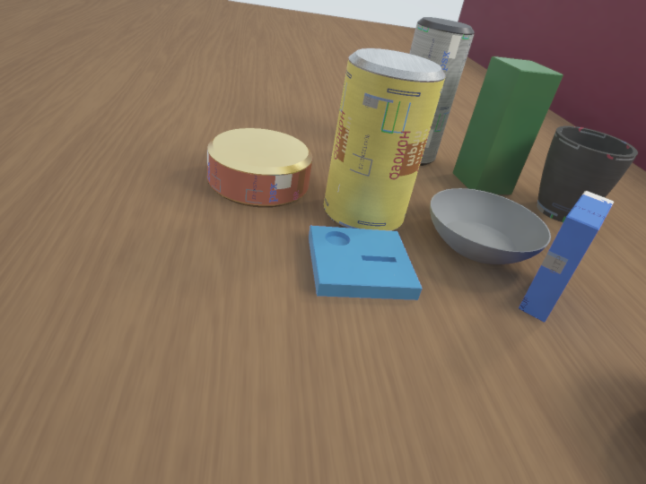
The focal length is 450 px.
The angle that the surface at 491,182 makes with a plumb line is 0 degrees.
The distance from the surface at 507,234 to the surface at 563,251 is 0.107 metres.
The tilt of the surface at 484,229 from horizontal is 2 degrees.
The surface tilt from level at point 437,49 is 90 degrees.
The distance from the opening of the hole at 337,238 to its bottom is 0.004 metres.
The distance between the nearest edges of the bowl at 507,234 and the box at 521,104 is 0.045 metres.
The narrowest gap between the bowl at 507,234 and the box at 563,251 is 0.006 metres.
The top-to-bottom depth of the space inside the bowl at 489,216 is 0.022 metres.
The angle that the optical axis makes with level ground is 34 degrees.
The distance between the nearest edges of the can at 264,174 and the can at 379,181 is 0.018 metres.
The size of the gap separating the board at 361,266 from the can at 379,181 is 0.004 metres.
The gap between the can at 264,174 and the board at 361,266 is 0.042 metres.
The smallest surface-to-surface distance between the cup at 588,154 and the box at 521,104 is 0.013 metres.
